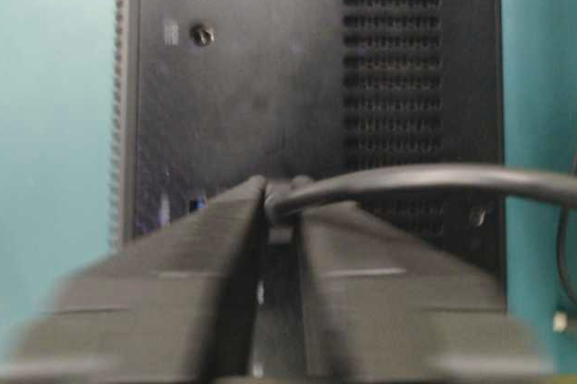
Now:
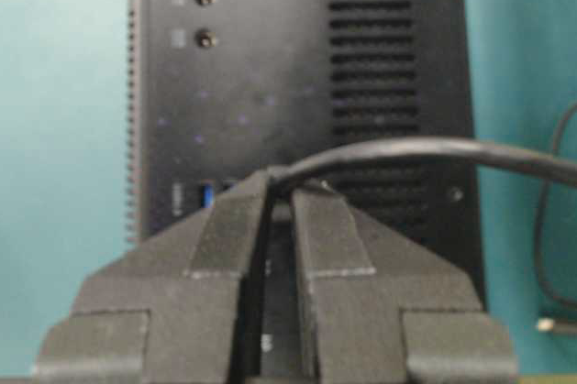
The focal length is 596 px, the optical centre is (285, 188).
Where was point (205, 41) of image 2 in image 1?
[202, 37]
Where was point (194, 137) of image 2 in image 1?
[185, 146]
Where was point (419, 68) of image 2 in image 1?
[444, 73]
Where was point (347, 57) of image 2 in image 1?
[362, 58]
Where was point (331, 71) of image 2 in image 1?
[344, 75]
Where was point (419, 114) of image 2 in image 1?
[442, 124]
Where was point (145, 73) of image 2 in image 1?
[132, 73]
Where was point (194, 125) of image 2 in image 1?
[187, 133]
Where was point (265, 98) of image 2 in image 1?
[267, 105]
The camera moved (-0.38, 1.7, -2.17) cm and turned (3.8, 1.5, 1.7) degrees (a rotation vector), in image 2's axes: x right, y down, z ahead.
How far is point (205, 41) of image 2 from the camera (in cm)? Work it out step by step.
Match in image 1: (202, 37)
Lens distortion: small
Corrected for the turn = (202, 37) rotated by (-3.8, -1.5, -1.7) degrees = (184, 81)
Parallax in y = 81 - 41 = 40 px
Pixels from centre = 81 - 188 = -107 px
Depth = (focal length * move down - pixels from centre * move ahead) / parallax = (596 * 1.7 - (-107) * (-2.17)) / 40 = (1013.2 - 232.19) / 40 = 781.01 / 40 = 19.5 cm
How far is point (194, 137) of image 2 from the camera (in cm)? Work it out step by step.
Match in image 1: (185, 146)
Lens distortion: small
Corrected for the turn = (185, 146) rotated by (-3.8, -1.5, -1.7) degrees = (169, 189)
Parallax in y = 189 - 137 = 52 px
Pixels from centre = 189 - 188 = 1 px
Depth = (focal length * move down - pixels from centre * move ahead) / parallax = (596 * 1.7 - 1 * (-2.17)) / 52 = (1013.2 - (-2.17)) / 52 = 1015.37 / 52 = 19.5 cm
